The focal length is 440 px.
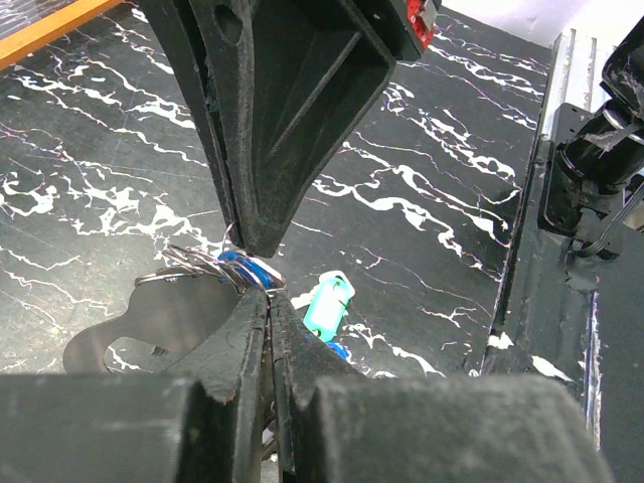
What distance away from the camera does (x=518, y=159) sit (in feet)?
1.45

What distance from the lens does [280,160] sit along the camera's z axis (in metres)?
0.14

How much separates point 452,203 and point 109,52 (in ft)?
1.12

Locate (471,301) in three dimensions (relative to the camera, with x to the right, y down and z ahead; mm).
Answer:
(107, 44, 329)

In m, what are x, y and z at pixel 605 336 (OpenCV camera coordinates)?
(0.207, 0.070, 0.340)

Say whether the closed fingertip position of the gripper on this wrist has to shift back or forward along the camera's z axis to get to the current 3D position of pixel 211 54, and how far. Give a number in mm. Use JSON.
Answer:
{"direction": "back", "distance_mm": 36}

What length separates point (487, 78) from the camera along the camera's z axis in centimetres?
51.5

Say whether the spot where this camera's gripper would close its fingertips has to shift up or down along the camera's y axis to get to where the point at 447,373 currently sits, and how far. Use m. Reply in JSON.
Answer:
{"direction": "down", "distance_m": 0.067}

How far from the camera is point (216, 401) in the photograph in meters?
0.04

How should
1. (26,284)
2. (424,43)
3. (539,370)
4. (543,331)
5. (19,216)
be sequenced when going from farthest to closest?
(543,331), (539,370), (19,216), (26,284), (424,43)

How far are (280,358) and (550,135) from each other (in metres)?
0.48

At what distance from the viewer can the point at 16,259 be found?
25.5 centimetres

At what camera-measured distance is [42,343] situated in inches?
9.15

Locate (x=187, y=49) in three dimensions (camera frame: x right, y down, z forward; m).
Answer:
(-0.038, -0.054, 0.118)

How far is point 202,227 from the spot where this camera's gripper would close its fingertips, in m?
0.17

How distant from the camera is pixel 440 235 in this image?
1.175ft

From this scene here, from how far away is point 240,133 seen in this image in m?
0.12

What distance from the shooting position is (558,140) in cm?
46.2

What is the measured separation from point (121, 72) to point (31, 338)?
0.831 ft

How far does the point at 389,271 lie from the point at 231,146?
0.713ft

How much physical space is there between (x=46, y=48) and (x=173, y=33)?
1.139 feet

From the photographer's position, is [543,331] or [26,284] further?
[543,331]

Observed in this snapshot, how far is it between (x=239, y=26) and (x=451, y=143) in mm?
359

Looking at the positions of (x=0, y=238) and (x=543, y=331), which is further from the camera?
(x=543, y=331)

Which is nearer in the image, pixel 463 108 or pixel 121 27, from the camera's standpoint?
pixel 121 27

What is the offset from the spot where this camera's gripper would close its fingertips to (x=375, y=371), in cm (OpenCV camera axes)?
(5.2, 6.3, 13.0)

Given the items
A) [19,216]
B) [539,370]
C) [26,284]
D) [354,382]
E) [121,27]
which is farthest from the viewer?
[121,27]
